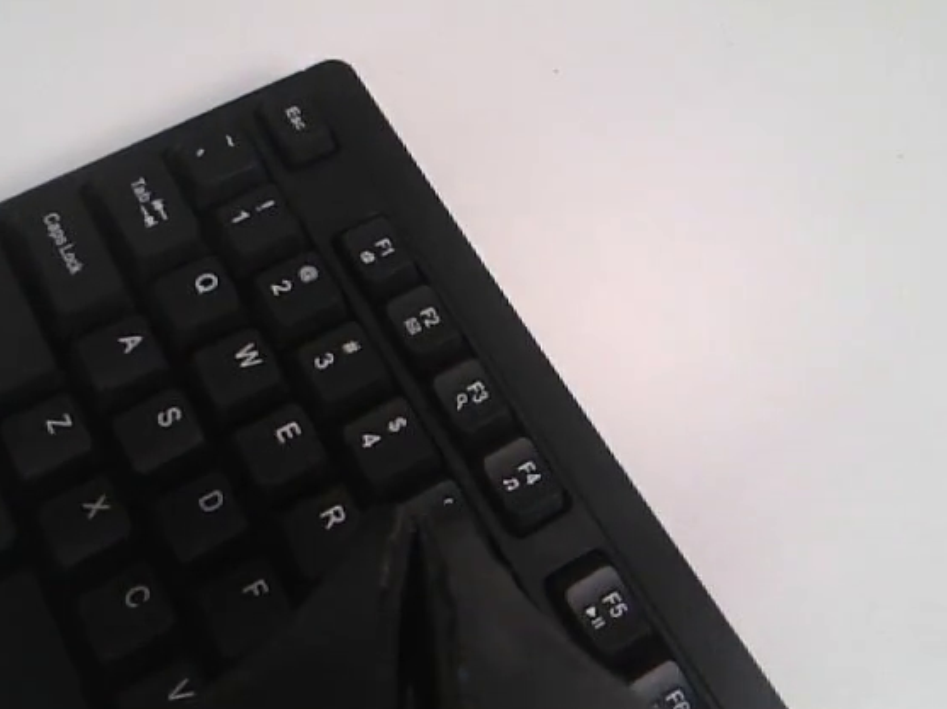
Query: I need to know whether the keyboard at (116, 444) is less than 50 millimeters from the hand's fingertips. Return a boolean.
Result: False
